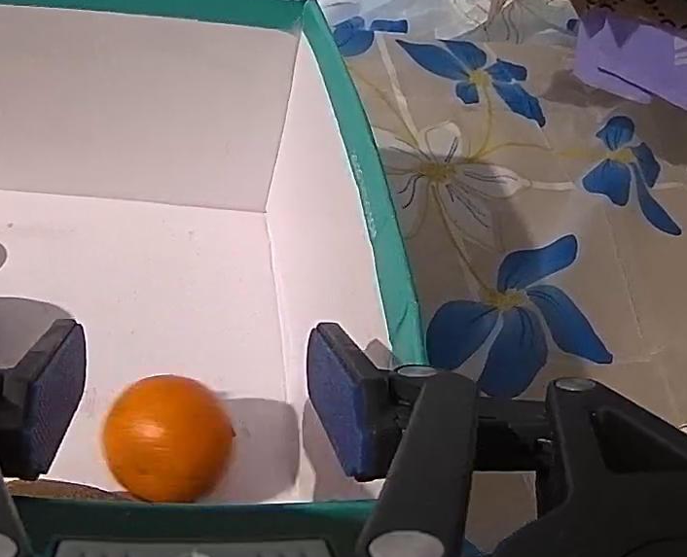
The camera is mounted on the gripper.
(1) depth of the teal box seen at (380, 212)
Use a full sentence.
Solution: The distance between the camera and the teal box seen at (380, 212) comes out to 7.3 inches.
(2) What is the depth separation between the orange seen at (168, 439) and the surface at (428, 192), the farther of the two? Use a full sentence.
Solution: From the viewpoint, the surface at (428, 192) is farther than the orange seen at (168, 439) by approximately 6.9 inches.
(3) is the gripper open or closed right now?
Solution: it's open
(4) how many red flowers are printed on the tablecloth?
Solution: the printed flowers on the tablecloth are blue and white, not red.
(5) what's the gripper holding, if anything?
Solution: nothing yet
